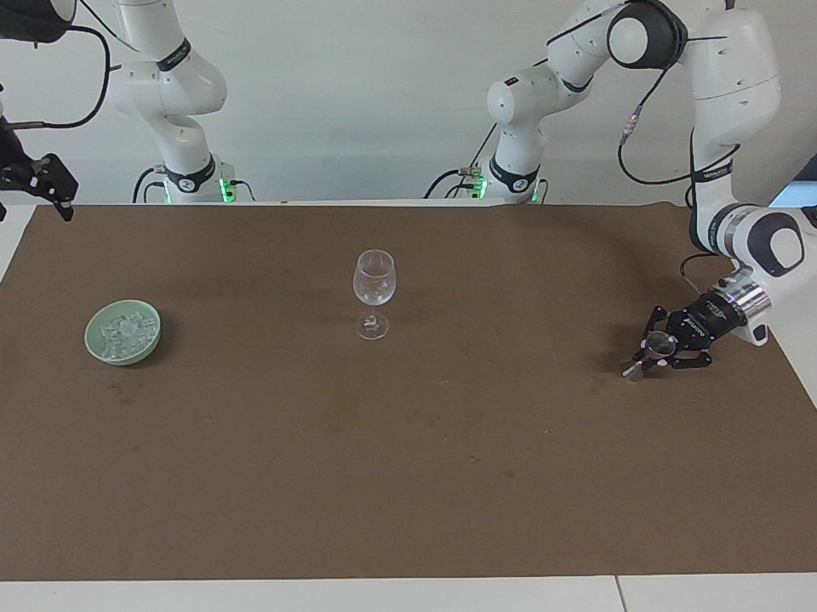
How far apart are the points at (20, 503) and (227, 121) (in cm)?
132.4
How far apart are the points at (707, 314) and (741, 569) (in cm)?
40.6
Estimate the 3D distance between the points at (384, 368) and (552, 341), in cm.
34.0
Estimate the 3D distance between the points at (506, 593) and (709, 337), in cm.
56.4
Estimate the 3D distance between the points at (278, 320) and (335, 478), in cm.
33.9
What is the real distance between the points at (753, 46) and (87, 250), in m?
1.25
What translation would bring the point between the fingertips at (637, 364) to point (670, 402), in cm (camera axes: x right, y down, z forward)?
6.3, 7.1, 0.5
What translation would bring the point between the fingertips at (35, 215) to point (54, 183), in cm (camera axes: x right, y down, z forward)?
6.7, -2.8, -7.1
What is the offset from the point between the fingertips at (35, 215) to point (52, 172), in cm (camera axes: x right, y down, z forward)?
7.1, -3.8, -8.2
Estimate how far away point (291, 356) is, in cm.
100.4
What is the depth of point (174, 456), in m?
0.89
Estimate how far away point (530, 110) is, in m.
1.11
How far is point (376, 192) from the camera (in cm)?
204.3
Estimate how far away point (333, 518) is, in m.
0.83
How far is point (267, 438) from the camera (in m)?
0.91
